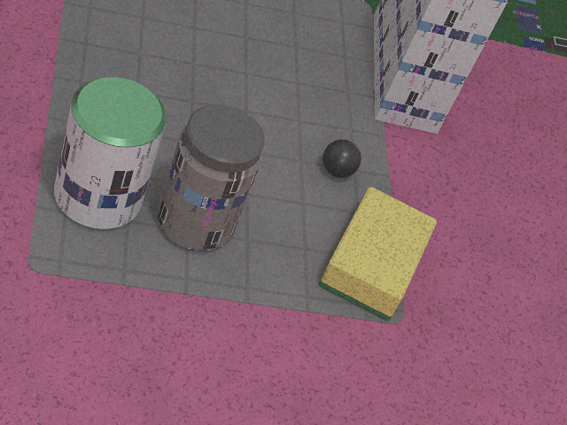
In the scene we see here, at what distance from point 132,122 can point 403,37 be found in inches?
12.46

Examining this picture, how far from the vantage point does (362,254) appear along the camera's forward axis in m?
1.031

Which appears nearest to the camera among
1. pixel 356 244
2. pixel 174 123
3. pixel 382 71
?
pixel 356 244

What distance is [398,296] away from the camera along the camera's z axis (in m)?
1.013

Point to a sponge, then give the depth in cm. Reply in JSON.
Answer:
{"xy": [378, 254], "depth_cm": 103.5}

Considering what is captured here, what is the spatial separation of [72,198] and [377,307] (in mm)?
267

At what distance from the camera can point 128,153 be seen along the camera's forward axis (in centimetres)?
94.6

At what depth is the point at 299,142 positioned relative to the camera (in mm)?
1145

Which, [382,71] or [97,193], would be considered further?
[382,71]

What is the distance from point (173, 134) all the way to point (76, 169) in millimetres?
158

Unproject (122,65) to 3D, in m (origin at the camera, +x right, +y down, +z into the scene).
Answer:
(-0.149, -0.136, 1.147)

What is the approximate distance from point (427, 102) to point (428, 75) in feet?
0.111

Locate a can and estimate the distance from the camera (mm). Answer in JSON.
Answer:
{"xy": [108, 152], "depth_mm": 942}

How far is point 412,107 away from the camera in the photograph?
3.867 ft

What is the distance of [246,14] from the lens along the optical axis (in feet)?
4.074

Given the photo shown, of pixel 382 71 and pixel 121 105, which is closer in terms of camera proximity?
pixel 121 105

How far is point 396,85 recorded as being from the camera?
115.8 centimetres

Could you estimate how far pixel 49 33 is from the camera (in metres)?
1.149

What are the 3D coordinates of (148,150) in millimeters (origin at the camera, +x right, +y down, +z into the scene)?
(-105, -48, 958)
